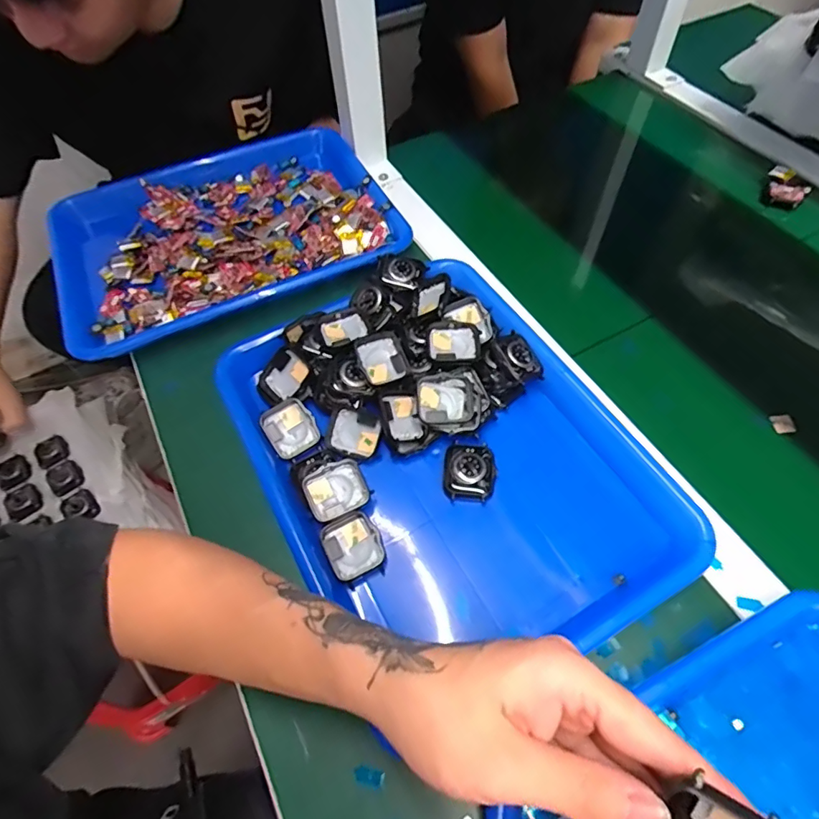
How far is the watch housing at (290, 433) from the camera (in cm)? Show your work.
Edges: (275, 405), (303, 453)
Physical size ≈ 4.4 cm
Size in the image = √((303 − 275)² + (453 − 405)²) = 56 px
Focal length ≈ 500 px
Distance = focal length × physical size ÷ size in the image = 500 × 4.4 ÷ 56 = 39.3 cm
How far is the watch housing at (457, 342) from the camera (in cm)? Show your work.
Edges: (427, 343), (480, 343)
Physical size ≈ 4.4 cm
Size in the image = 480 − 427 = 53 px
Distance = focal length × physical size ÷ size in the image = 500 × 4.4 ÷ 53 = 41.5 cm
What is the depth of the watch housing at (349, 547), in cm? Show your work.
Edges: (340, 518), (367, 574)
Physical size ≈ 4.3 cm
Size in the image = √((367 − 340)² + (574 − 518)²) = 62 px
Distance = focal length × physical size ÷ size in the image = 500 × 4.3 ÷ 62 = 34.7 cm
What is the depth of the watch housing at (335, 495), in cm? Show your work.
Edges: (307, 503), (363, 477)
Physical size ≈ 4.5 cm
Size in the image = √((363 − 307)² + (503 − 477)²) = 62 px
Distance = focal length × physical size ÷ size in the image = 500 × 4.5 ÷ 62 = 36.3 cm
